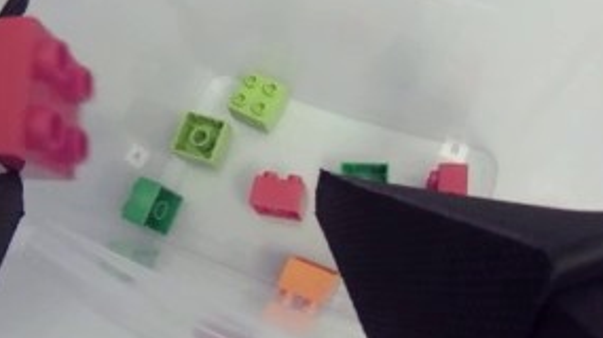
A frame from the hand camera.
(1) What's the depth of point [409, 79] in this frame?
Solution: 259 mm.
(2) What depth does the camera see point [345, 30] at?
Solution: 242 mm.
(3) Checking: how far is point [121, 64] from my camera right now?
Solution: 268 mm.
